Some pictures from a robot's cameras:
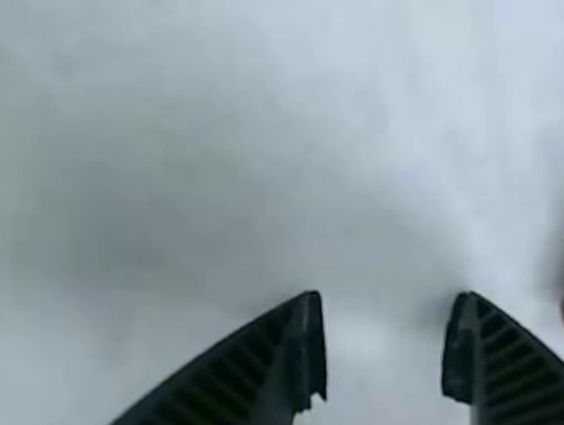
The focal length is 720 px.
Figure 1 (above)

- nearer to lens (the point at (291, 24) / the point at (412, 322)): the point at (291, 24)
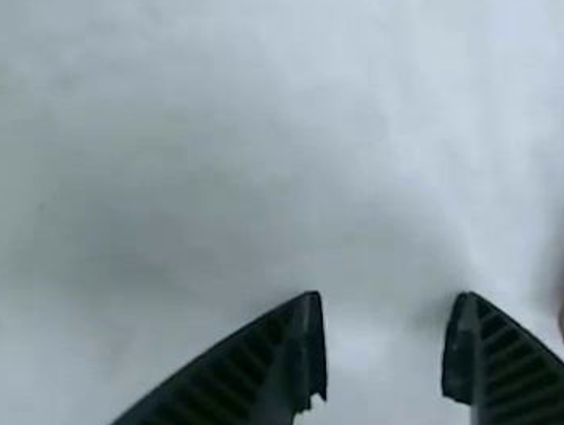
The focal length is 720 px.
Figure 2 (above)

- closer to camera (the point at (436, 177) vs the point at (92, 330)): the point at (436, 177)
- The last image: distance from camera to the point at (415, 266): 0.117m
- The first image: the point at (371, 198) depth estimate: 0.112m
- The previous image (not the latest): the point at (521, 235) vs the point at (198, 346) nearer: the point at (521, 235)
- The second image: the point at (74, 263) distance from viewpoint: 0.126m
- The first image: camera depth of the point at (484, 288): 0.117m
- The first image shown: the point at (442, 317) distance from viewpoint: 0.121m
